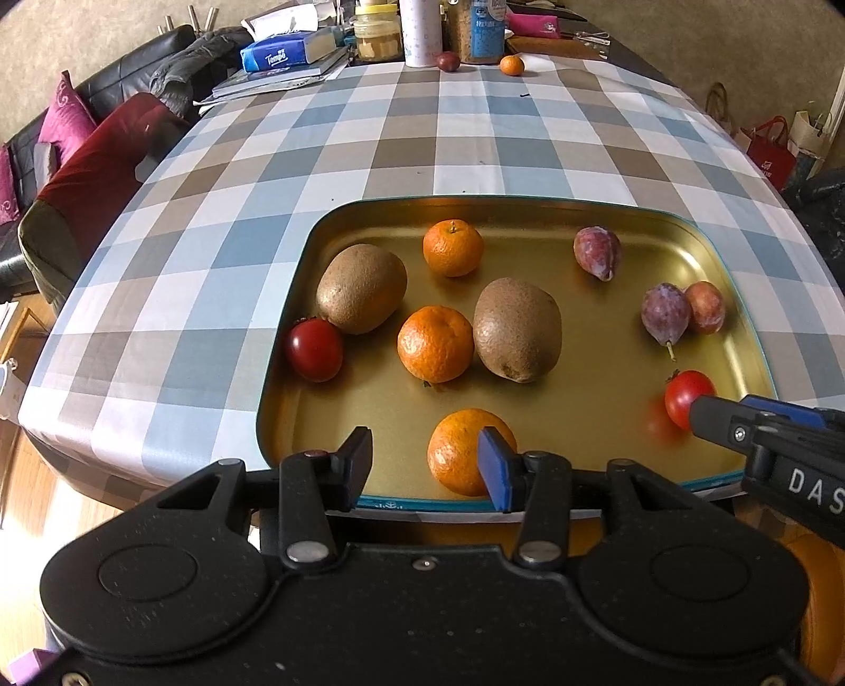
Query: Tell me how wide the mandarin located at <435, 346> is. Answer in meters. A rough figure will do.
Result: 0.04 m
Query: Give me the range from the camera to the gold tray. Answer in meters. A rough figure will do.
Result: 0.21 m
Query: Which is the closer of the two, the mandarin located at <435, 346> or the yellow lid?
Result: The mandarin
